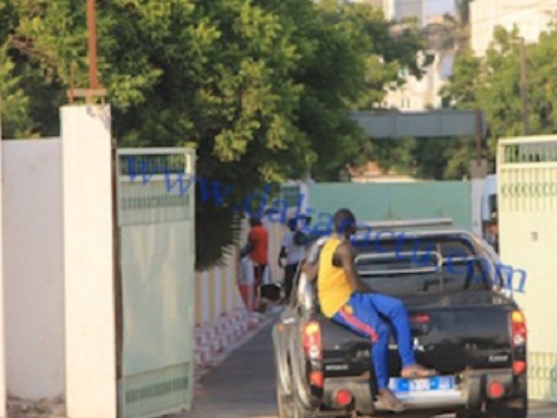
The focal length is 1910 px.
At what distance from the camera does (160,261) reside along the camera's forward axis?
18.4m

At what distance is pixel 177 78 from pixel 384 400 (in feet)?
35.3

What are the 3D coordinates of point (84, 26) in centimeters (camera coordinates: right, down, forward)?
(-230, -217, 2273)

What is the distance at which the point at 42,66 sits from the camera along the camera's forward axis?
23.0 m

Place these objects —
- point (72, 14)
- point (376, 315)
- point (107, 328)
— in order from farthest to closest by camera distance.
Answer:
point (72, 14), point (107, 328), point (376, 315)

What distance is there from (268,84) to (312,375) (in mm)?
10515

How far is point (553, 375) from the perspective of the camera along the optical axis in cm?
1902

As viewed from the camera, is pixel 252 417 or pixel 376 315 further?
pixel 252 417

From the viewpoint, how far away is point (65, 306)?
17.2 metres

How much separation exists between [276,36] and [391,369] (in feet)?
35.6

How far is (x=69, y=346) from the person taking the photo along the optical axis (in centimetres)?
1714

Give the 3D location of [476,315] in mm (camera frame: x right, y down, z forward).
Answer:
(1438, 771, 13852)

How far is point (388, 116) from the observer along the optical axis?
63777 millimetres

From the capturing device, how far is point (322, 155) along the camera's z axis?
87.2 ft

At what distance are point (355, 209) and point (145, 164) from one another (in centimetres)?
4871

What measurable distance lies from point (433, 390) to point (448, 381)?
132 millimetres

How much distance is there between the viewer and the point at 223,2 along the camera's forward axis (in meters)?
23.9

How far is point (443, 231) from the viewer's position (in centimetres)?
1537

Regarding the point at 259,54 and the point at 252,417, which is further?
the point at 259,54

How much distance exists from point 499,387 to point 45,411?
519cm

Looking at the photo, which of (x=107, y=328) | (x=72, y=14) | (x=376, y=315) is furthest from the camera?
(x=72, y=14)

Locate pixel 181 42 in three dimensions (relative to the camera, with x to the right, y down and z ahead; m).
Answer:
(-1.18, -2.03, 23.39)
